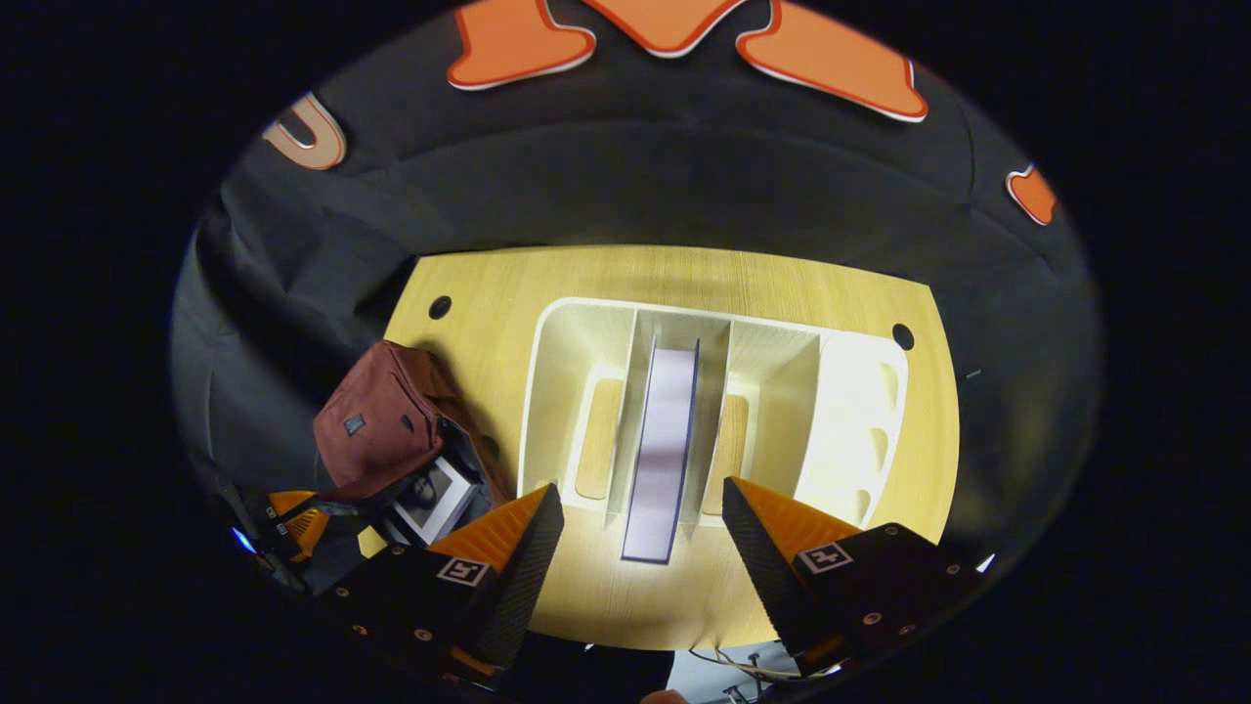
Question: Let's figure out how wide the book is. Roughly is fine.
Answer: approximately 3 centimeters

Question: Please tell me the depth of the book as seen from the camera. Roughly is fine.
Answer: approximately 18 centimeters

